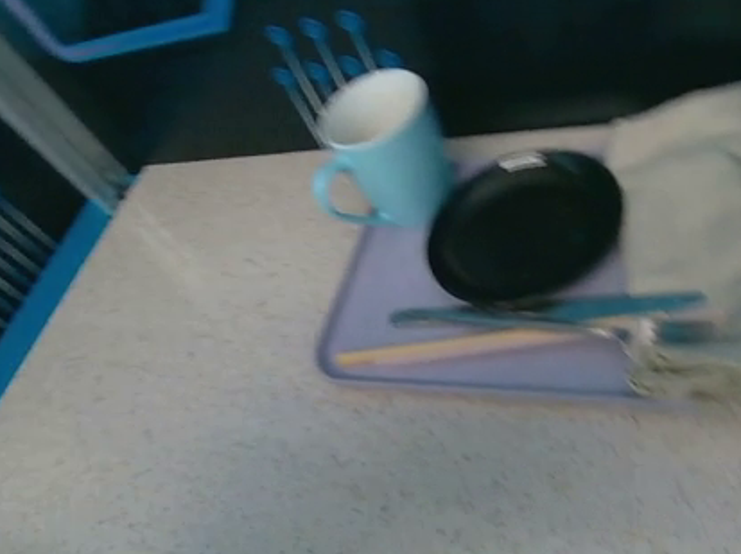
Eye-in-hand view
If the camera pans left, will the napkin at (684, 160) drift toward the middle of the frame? No.
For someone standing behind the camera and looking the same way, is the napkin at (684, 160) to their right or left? Right.
